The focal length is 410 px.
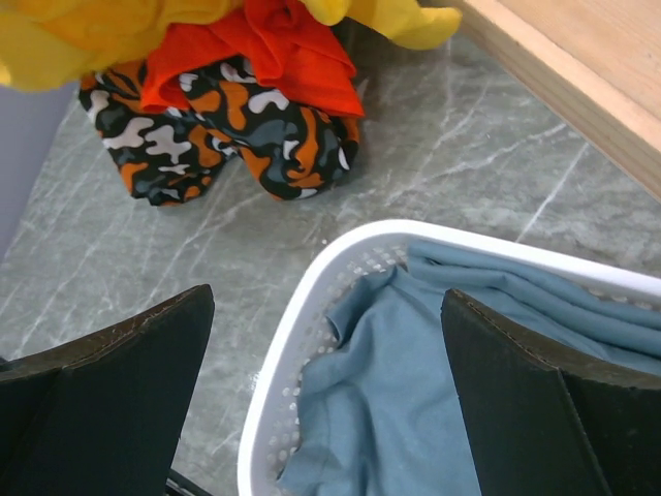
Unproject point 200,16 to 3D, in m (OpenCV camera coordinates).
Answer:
(-0.118, -0.197, 0.345)

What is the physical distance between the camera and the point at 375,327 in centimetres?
30.6

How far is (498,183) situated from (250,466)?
0.29 m

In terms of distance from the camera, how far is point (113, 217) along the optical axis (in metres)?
0.52

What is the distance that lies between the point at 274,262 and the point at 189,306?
28.0 cm

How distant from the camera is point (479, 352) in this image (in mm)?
107

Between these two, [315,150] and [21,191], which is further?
[21,191]

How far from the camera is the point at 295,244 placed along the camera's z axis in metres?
0.40

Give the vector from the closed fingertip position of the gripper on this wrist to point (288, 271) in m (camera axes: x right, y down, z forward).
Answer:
(-0.043, 0.006, 0.249)

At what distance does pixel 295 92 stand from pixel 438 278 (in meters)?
0.21

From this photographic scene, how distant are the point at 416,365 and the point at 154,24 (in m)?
0.35

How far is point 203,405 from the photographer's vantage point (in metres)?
0.40

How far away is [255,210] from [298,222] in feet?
0.19

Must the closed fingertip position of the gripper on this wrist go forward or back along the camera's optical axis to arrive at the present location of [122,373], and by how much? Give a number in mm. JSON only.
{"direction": "back", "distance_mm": 60}

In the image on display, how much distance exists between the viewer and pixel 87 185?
0.56 metres

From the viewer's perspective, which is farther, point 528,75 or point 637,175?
point 528,75

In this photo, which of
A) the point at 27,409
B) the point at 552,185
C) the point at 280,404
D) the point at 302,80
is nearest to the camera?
the point at 27,409

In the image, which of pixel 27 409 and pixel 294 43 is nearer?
pixel 27 409

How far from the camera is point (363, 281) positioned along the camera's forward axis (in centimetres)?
31.5

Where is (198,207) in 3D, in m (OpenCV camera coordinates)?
(-0.161, -0.045, 0.467)

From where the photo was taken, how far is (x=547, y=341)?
3.67 inches

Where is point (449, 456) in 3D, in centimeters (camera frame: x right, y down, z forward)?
(7.5, 14.1, 27.0)

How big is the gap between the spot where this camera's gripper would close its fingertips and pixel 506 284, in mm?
144

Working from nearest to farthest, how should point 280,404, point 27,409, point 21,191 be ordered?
1. point 27,409
2. point 280,404
3. point 21,191

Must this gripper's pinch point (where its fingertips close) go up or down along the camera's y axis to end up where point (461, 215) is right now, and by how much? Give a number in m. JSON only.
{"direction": "up", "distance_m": 0.044}

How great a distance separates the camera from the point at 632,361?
0.692 ft

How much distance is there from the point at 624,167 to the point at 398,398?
0.790 ft
